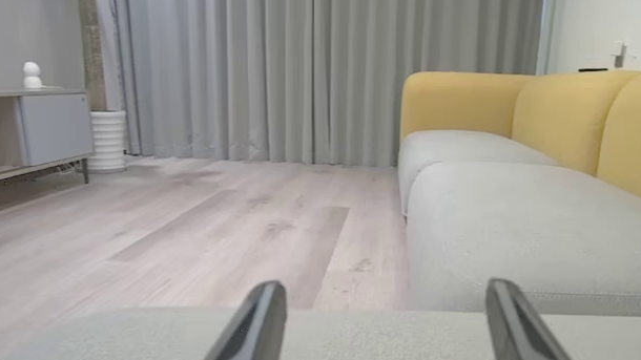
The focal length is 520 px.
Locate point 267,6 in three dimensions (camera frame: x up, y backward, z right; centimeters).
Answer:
(115.8, -373.5, -34.2)

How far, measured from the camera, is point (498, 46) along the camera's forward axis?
358.4cm

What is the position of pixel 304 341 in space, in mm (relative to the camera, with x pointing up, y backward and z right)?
(-136, -425, -14)

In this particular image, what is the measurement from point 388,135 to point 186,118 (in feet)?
4.73

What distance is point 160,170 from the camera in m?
3.36

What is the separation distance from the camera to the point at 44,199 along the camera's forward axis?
100.95 inches

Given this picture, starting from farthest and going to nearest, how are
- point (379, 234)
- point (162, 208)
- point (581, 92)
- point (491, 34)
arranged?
point (491, 34), point (162, 208), point (379, 234), point (581, 92)

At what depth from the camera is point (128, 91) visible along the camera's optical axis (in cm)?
391.7

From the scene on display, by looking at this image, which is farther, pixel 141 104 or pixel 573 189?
pixel 141 104

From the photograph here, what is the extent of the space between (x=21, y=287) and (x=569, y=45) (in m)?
2.85

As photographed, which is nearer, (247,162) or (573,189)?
(573,189)

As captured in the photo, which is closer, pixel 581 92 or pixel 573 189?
pixel 573 189

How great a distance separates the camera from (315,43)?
3.73 m

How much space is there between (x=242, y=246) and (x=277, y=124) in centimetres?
202.8

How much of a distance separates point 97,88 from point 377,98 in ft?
5.80

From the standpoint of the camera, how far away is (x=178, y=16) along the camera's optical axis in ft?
12.51

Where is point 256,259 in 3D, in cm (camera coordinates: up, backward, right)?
(-26.9, -174.0, -21.0)

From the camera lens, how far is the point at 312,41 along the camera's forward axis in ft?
12.23

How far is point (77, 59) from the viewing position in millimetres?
3452

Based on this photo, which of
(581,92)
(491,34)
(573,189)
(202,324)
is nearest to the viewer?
(202,324)

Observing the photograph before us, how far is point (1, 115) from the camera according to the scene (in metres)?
2.46

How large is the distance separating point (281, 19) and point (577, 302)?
339.2 cm

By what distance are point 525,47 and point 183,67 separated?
2.38 metres
